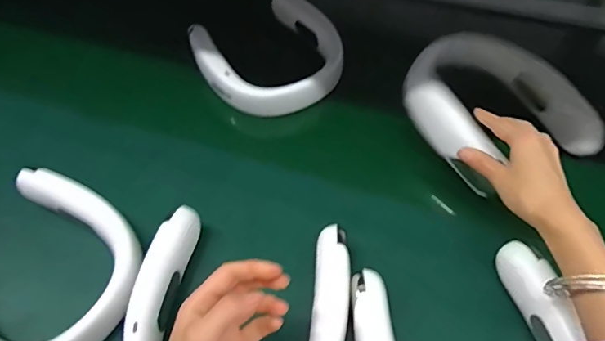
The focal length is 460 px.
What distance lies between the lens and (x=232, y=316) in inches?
12.24

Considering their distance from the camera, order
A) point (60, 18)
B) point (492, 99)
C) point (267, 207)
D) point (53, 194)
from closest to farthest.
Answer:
point (53, 194)
point (267, 207)
point (492, 99)
point (60, 18)

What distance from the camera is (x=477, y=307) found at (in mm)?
434

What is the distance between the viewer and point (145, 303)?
0.41 meters

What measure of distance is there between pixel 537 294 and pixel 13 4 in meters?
1.55

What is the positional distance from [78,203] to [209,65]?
249 millimetres

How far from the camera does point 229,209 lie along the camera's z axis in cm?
54.9

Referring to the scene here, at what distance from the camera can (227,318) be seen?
1.013 feet

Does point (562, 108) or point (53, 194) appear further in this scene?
point (562, 108)

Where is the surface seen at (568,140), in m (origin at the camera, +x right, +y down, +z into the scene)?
(0.313, -0.035, 0.544)

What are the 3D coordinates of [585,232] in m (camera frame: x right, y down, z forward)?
(0.217, 0.048, 0.351)

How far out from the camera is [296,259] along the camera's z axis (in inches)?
19.83

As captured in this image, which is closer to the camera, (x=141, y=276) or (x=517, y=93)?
(x=141, y=276)

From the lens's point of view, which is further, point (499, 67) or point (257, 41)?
point (257, 41)

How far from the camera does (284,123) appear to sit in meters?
0.64

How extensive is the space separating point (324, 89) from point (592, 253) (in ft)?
1.23

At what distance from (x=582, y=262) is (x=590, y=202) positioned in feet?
1.23

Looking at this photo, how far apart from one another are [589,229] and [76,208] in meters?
0.47

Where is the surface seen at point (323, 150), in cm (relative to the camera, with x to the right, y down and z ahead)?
(2.7, -2.6, 59.6)

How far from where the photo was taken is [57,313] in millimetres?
443

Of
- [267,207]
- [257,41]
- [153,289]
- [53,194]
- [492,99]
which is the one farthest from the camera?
[257,41]

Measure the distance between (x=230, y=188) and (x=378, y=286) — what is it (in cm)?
24.0

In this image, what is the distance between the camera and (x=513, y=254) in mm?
431
